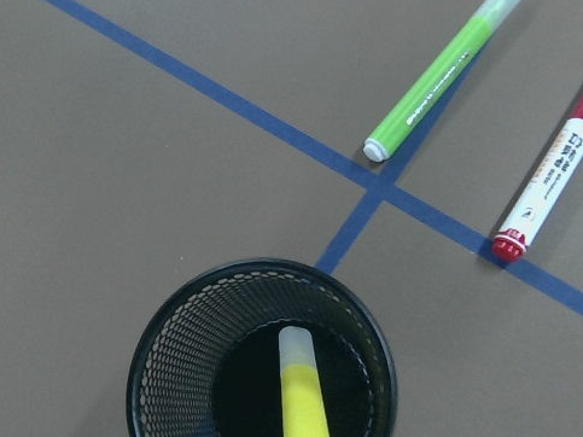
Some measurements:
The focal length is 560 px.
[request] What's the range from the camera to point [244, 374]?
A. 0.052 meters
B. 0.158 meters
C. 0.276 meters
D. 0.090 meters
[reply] C
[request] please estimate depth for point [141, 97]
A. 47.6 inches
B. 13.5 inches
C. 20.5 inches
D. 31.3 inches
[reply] B
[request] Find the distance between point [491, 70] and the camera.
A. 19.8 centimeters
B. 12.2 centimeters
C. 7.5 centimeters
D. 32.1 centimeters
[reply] D
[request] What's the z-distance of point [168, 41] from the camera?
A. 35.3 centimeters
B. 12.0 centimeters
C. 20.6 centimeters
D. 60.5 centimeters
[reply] A
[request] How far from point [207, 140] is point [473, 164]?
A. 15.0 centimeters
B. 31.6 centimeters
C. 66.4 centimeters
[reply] A
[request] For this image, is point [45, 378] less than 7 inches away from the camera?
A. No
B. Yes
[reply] A
